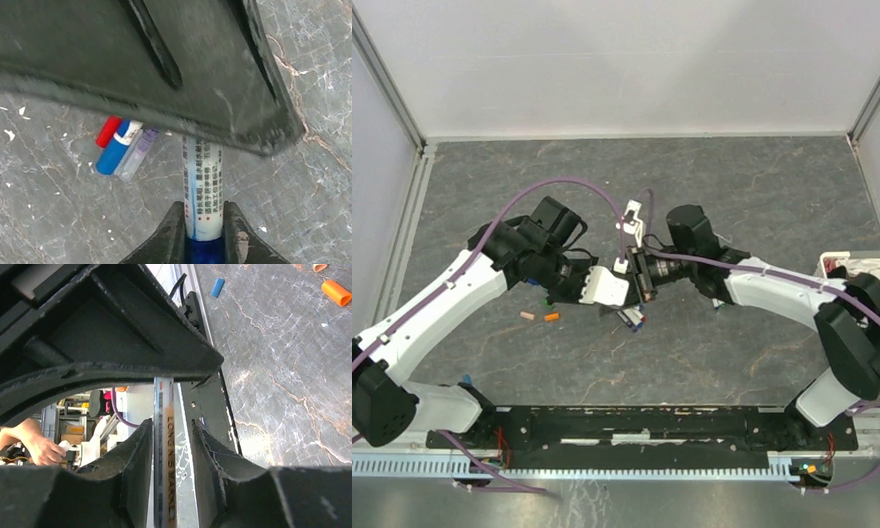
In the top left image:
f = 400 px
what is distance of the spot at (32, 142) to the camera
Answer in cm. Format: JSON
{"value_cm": 34.9}
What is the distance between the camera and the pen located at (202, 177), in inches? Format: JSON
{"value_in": 4.3}
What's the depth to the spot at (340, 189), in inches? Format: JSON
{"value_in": 11.2}
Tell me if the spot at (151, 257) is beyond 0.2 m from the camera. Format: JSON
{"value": false}
